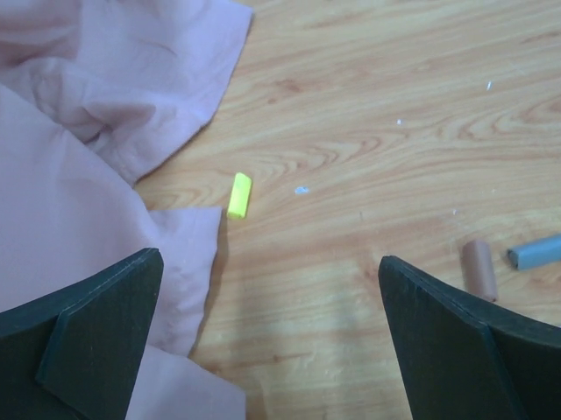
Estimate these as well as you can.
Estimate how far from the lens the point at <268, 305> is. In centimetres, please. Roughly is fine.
Around 22 cm.
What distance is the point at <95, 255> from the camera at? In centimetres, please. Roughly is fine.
Around 24 cm.
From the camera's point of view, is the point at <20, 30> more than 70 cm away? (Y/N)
N.
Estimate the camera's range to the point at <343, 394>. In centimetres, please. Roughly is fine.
Around 18 cm.
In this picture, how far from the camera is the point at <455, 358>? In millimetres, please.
Around 89 mm.
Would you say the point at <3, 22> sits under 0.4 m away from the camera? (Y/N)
Y.
